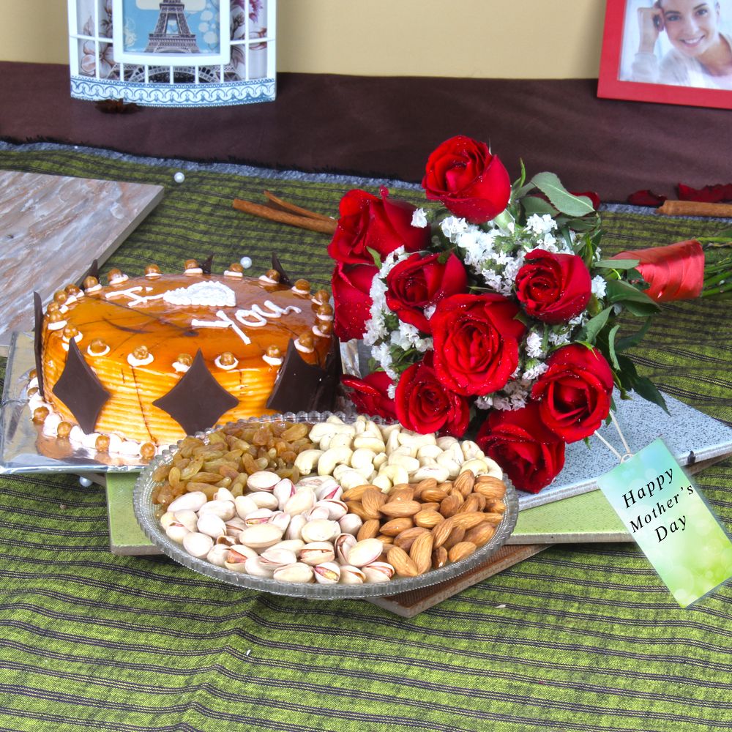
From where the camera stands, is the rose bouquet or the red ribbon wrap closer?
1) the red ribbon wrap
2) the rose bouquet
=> 2)
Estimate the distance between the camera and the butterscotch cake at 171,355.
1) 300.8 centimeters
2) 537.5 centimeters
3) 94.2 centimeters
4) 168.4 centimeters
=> 3)
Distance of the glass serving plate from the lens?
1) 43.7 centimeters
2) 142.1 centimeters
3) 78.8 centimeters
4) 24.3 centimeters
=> 3)
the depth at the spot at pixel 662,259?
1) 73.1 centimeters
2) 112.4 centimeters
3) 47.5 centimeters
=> 2)
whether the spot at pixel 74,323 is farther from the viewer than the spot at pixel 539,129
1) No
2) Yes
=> 1)
